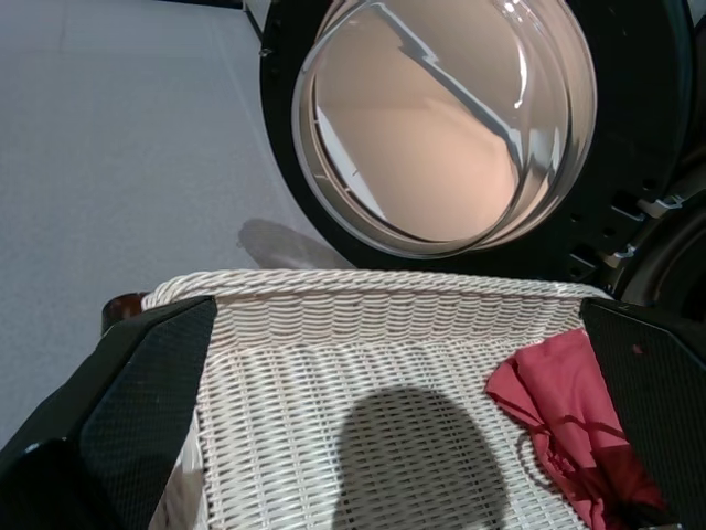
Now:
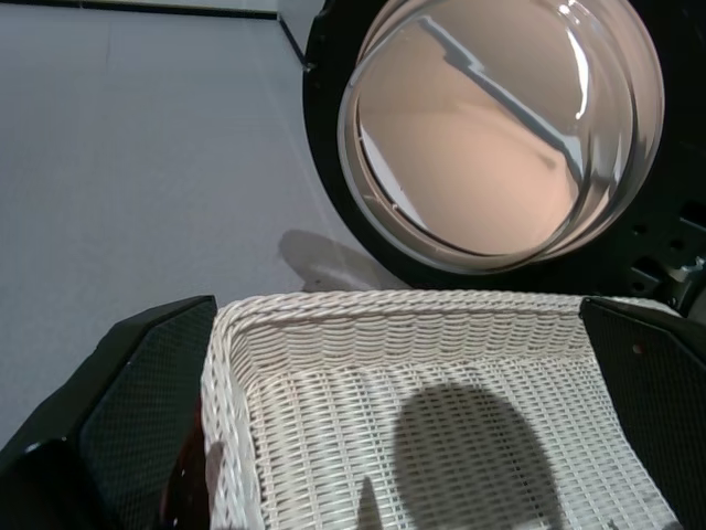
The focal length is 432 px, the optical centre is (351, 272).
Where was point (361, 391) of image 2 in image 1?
[308, 370]
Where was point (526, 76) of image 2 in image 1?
[473, 68]
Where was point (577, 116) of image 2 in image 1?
[516, 106]
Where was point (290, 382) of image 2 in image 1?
[237, 359]
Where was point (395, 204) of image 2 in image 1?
[347, 188]
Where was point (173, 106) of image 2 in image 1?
[131, 91]
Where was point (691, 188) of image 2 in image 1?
[621, 178]
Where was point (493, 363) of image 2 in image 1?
[439, 344]
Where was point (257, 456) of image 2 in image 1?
[202, 431]
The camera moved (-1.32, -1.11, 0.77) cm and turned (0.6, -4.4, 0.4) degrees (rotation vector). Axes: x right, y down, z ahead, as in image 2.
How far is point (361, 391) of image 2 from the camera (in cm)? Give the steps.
In image 1: (308, 370)
Lens distortion: small
Corrected for the turn = (308, 370) rotated by (-0.6, 4.4, -0.4) degrees = (342, 374)
Parallax in x = 342 - 361 = -19 px
Pixels from centre = 342 - 351 = -9 px
Depth = (focal length * move right - pixels from centre * move ahead) / parallax = (432 * (-1.32) - (-9) * 0.77) / (-19) = (-570.24 - (-6.93)) / (-19) = -563.31 / (-19) = 29.6 cm
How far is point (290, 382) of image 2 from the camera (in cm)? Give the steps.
In image 1: (237, 359)
Lens distortion: small
Corrected for the turn = (237, 359) rotated by (-0.6, 4.4, -0.4) degrees = (272, 363)
Parallax in y = 363 - 382 = -19 px
Pixels from centre = 363 - 272 = 91 px
Depth = (focal length * move down - pixels from centre * move ahead) / parallax = (432 * (-1.11) - 91 * 0.77) / (-19) = (-479.52 - 70.07) / (-19) = -549.59 / (-19) = 28.9 cm
